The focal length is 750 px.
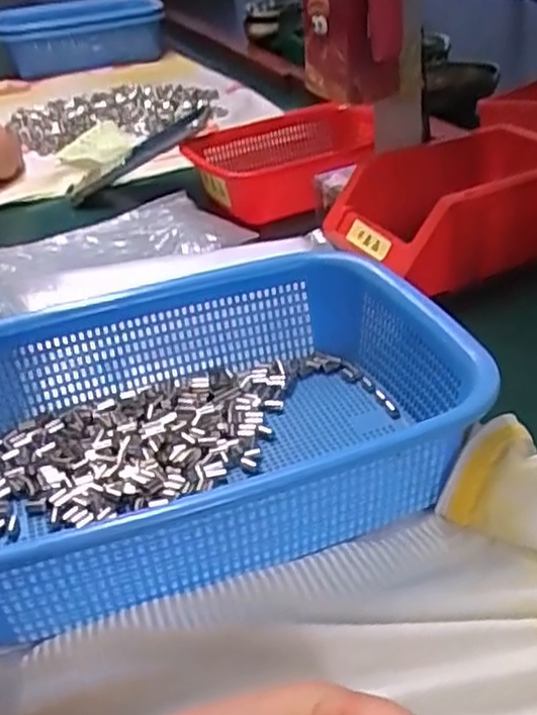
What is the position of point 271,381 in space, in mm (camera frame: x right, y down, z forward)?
(2, 16, 481)

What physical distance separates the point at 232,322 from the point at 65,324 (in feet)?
0.333

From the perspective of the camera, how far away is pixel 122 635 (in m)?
0.312

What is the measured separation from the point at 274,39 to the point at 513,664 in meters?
1.243

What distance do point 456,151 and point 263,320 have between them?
24.2 cm

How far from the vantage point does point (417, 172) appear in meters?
0.605

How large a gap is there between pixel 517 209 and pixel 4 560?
43.2 cm

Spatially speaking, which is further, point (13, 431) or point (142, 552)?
point (13, 431)

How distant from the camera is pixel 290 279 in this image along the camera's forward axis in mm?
486

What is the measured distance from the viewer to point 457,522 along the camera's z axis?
0.359 m

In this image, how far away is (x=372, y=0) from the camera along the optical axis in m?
0.550

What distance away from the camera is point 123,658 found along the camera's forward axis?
0.308m

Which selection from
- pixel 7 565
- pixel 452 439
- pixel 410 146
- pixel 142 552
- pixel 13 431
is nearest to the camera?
pixel 7 565

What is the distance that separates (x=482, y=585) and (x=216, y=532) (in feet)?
0.403

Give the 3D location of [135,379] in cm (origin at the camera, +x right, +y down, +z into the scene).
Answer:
(-8.3, 1.5, 48.0)

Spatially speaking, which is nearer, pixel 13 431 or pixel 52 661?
pixel 52 661

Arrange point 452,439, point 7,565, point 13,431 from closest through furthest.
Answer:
point 7,565 → point 452,439 → point 13,431

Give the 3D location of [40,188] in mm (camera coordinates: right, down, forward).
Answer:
(-251, -185, 888)

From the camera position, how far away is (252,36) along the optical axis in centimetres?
138.2

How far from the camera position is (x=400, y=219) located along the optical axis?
2.020ft

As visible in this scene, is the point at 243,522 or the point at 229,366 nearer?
the point at 243,522

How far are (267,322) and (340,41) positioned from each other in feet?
0.797

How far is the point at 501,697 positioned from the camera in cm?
28.2
